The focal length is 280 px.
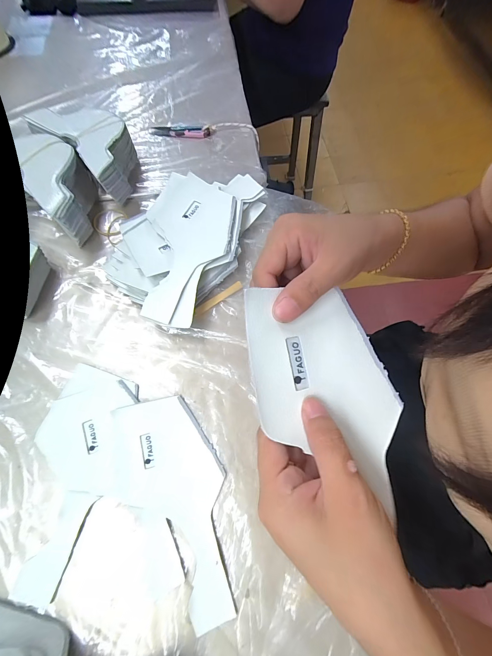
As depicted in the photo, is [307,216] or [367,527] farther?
[307,216]

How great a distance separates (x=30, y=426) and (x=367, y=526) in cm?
34.1

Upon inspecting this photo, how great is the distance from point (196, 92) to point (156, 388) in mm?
538

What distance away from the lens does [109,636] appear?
24.6cm

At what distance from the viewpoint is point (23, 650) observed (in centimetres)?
22.3

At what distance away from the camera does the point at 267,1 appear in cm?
58.6

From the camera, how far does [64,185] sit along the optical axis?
1.157 ft

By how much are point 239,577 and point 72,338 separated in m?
0.315

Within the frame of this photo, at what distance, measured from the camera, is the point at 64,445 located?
0.968ft

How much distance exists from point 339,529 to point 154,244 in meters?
0.347

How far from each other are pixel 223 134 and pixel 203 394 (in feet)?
1.427

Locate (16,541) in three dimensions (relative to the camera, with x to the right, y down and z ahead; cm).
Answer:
(-22.3, 20.8, 26.9)

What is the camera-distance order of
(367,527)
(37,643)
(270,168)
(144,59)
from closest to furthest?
(367,527)
(37,643)
(144,59)
(270,168)

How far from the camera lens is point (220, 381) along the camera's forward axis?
330 millimetres

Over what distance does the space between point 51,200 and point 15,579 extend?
39.9 cm

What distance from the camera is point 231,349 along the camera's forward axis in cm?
34.4

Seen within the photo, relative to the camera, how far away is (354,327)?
0.662 ft

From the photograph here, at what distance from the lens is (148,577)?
0.259 metres

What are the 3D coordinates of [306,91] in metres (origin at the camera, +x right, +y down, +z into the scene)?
(0.175, -0.684, 0.800)

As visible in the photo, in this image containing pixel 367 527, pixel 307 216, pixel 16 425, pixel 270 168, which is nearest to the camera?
pixel 367 527

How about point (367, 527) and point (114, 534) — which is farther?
point (114, 534)

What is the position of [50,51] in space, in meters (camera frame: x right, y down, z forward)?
(-0.398, -0.564, 0.564)

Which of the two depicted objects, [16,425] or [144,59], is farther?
[144,59]
